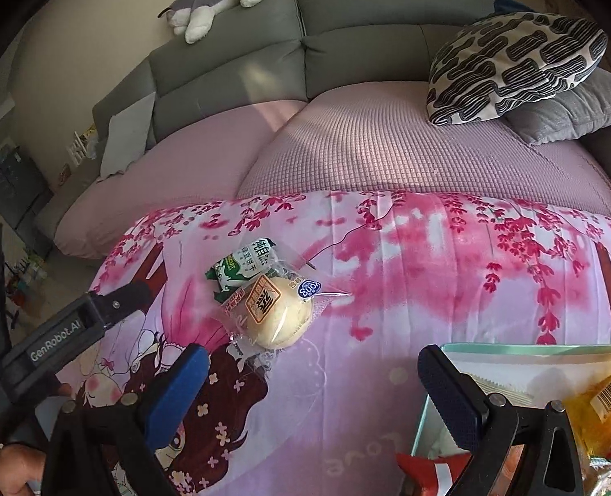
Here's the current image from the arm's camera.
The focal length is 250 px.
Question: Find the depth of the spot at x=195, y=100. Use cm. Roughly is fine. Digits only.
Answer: 81

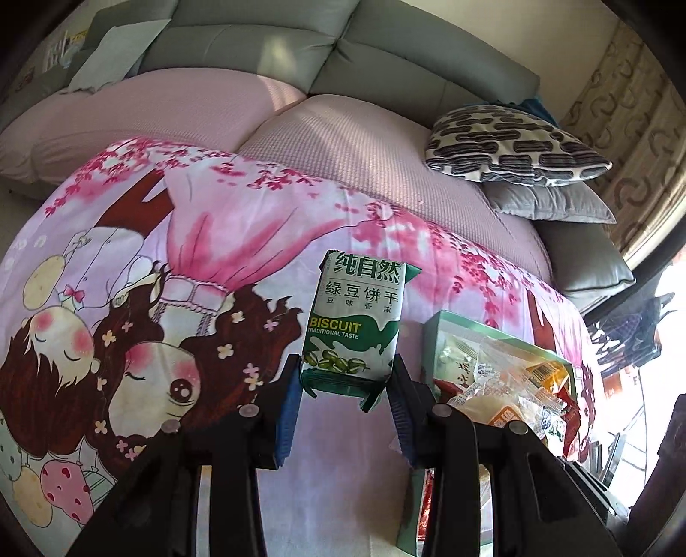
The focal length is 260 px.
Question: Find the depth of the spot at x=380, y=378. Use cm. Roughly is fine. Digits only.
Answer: 10

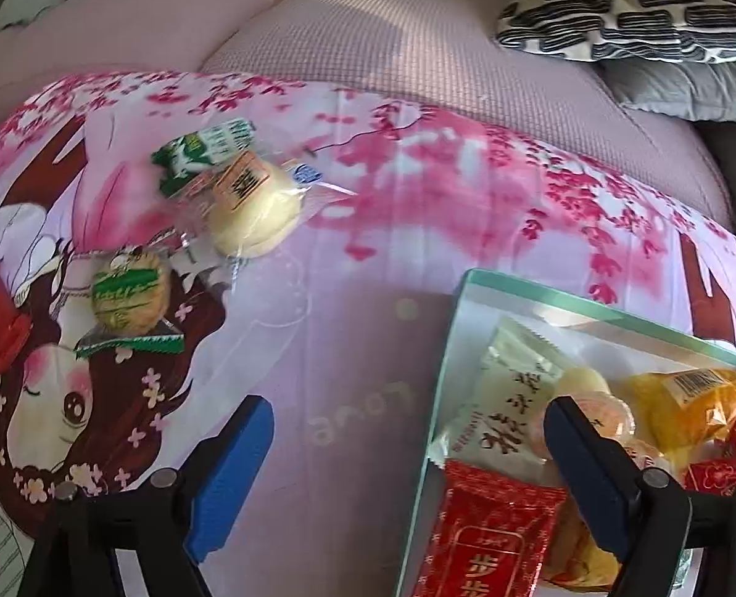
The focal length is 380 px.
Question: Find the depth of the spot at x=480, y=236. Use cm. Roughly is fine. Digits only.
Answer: 24

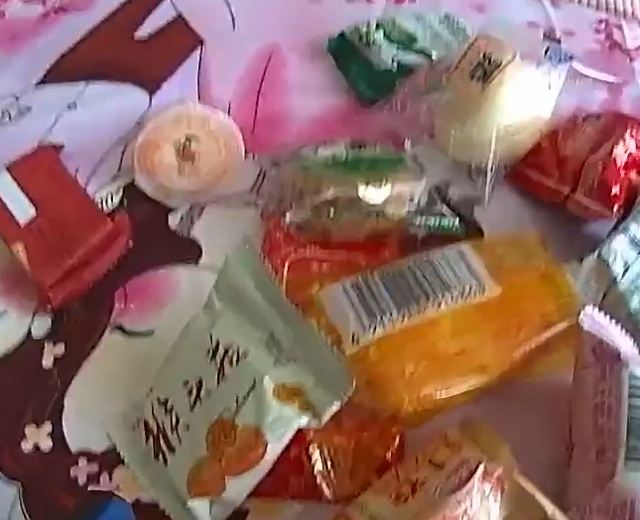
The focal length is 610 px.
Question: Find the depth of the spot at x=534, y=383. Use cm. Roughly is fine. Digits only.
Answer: 21

